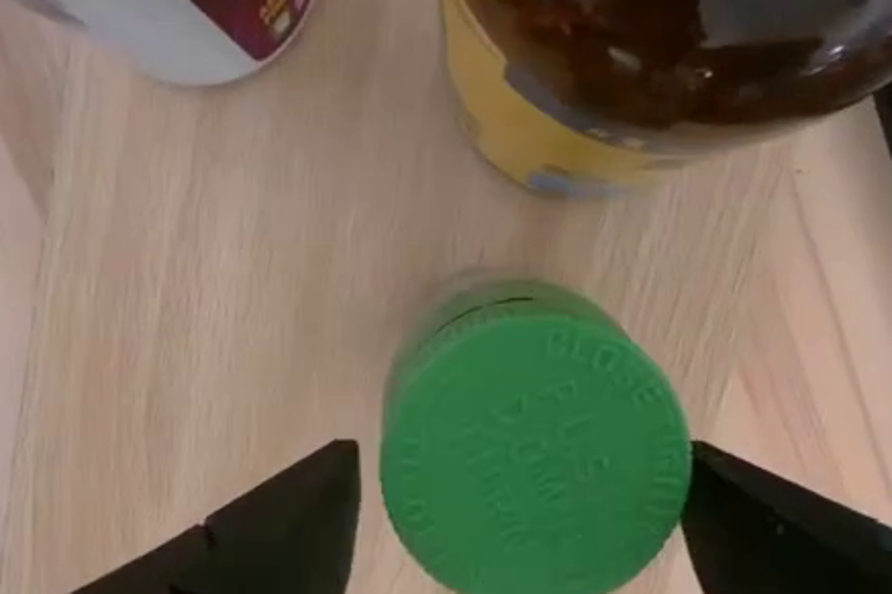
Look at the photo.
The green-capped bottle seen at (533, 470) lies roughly 1.7 cm from the fingertips.
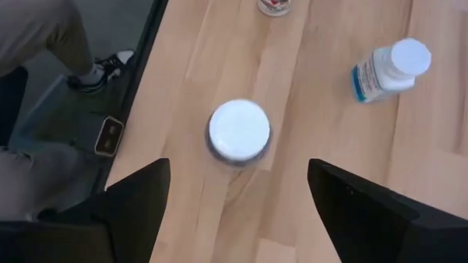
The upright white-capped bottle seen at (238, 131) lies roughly 9.6 cm from the fingertips.
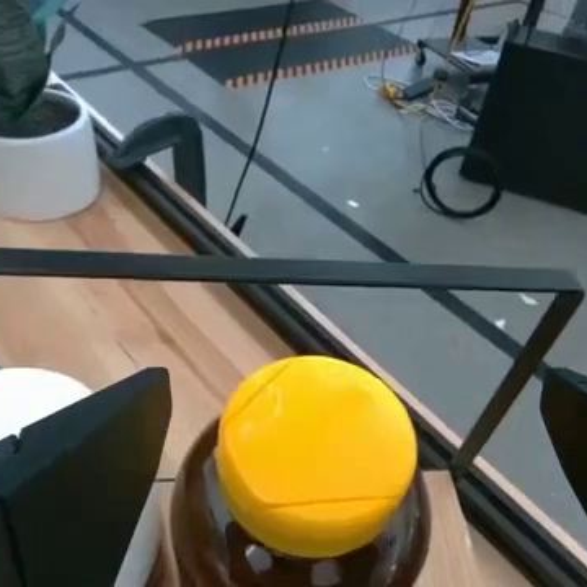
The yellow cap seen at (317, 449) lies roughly 2.0 cm from the fingertips.
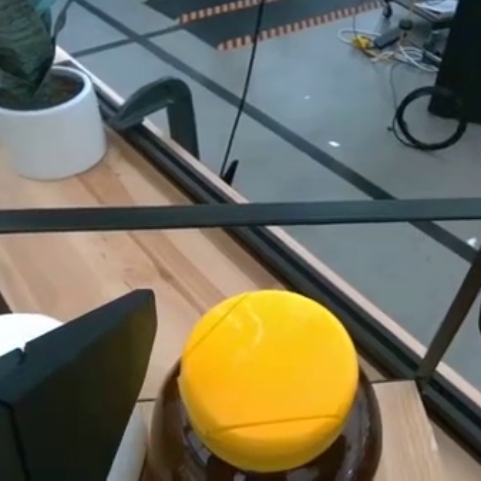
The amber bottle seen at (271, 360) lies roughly 2.2 cm from the fingertips.
